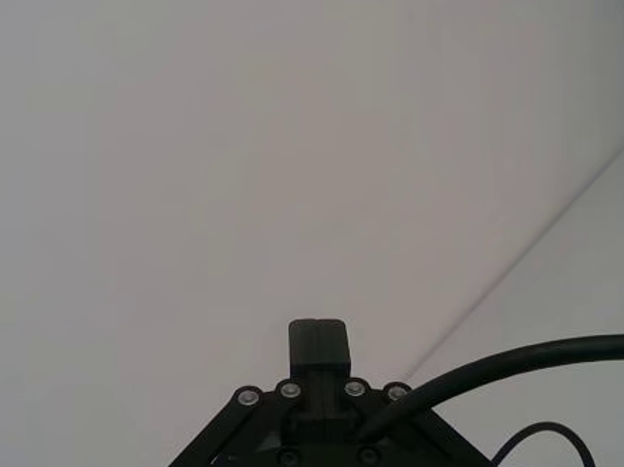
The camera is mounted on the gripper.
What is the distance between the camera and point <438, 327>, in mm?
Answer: Close to 583 millimeters.
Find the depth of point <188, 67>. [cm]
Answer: 46.7 centimeters from the camera.
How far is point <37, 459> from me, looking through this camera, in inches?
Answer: Approximately 15.2 inches.
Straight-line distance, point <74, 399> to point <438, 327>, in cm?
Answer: The distance is about 35.9 centimeters.
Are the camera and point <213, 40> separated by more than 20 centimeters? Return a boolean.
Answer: true
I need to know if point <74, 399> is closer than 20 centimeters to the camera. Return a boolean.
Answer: false
